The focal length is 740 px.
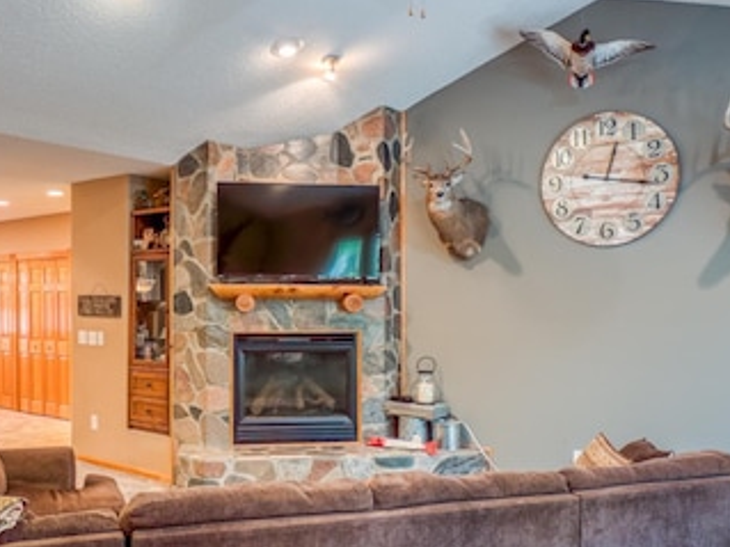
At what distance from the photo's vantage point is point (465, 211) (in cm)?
531

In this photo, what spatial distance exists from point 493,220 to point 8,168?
12.3 feet

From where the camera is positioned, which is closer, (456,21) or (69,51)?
(69,51)

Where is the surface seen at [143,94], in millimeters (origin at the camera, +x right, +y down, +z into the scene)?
(-1428, -1137, 4675)

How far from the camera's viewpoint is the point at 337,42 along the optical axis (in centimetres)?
462

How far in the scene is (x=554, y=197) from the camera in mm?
5155

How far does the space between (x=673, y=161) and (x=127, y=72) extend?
11.1ft

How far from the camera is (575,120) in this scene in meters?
5.12

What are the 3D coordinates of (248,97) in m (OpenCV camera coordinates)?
(-0.79, -1.17, 4.95)

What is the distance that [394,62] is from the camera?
201 inches

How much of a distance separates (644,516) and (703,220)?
99.2 inches

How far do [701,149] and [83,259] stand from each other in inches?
190

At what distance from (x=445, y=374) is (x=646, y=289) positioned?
1.50 m

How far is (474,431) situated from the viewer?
5398 millimetres

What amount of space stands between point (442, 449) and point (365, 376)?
2.53 ft

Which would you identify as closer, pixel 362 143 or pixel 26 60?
pixel 26 60

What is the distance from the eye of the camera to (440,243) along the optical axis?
219 inches

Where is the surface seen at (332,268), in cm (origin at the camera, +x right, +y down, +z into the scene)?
(-25, -3, 539)

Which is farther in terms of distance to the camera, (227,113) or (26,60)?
(227,113)

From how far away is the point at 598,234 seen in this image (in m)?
5.01

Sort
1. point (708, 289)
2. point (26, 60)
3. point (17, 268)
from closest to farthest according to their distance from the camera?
point (26, 60) < point (708, 289) < point (17, 268)

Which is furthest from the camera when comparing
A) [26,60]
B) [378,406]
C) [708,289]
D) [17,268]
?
[17,268]

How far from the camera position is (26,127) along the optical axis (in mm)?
4580
